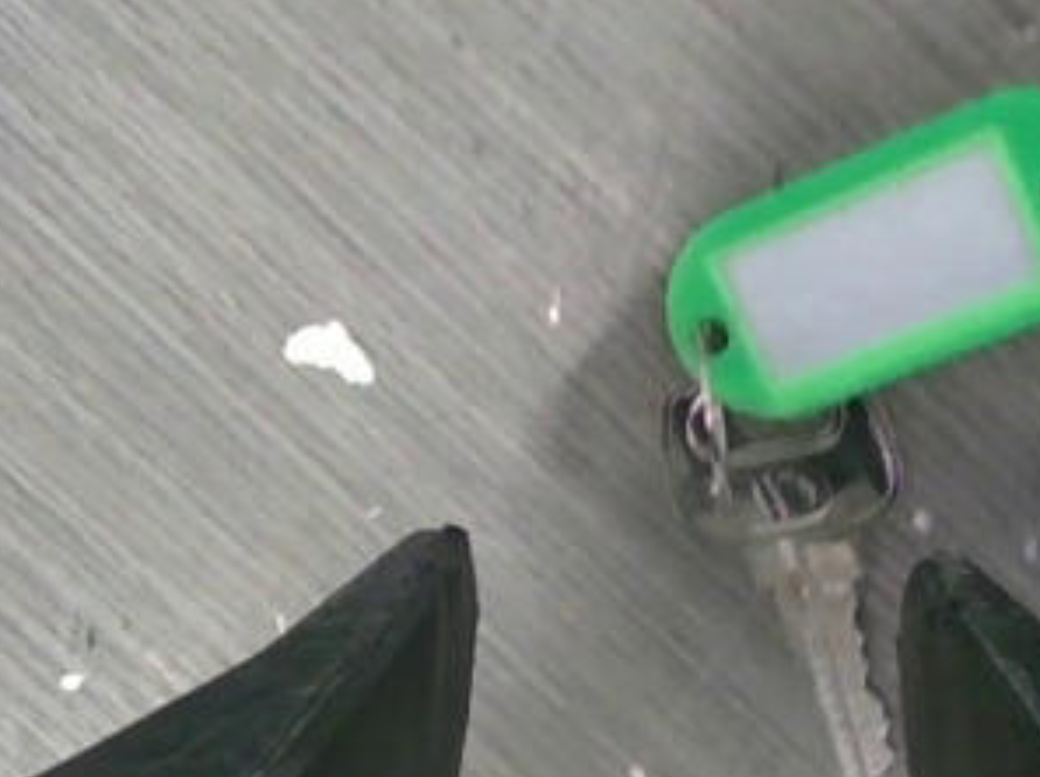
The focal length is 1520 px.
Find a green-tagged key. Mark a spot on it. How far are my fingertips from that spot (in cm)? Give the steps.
Where the fingertips would meet: pixel (679, 580), depth ≈ 14.9 cm
Green-tagged key: pixel (961, 236), depth ≈ 14.6 cm
Forward = object depth - fingertip depth = 14.6 - 14.9 = -0.3 cm
Right of the fingertips ≈ 2.7 cm
Down from the fingertips ≈ -3.4 cm
Straight-line distance = √(forward² + right² + down²) = √((-0.3)² + 2.7² + (-3.4)²) = 4.4 cm
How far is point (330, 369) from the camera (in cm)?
17.0
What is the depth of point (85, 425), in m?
0.18
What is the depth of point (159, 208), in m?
0.17
